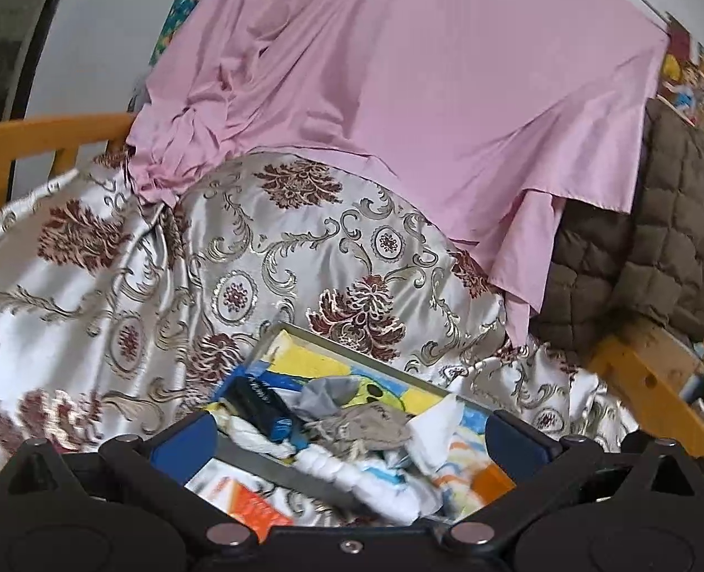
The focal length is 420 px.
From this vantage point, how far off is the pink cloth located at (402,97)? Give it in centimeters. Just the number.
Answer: 101
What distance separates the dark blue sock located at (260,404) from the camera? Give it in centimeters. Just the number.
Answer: 39
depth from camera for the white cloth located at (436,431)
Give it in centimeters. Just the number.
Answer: 42
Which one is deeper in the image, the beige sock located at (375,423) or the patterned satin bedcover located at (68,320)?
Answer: beige sock
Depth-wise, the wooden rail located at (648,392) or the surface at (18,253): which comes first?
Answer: surface at (18,253)
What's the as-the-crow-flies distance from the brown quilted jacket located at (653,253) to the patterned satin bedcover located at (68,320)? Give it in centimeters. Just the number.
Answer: 93
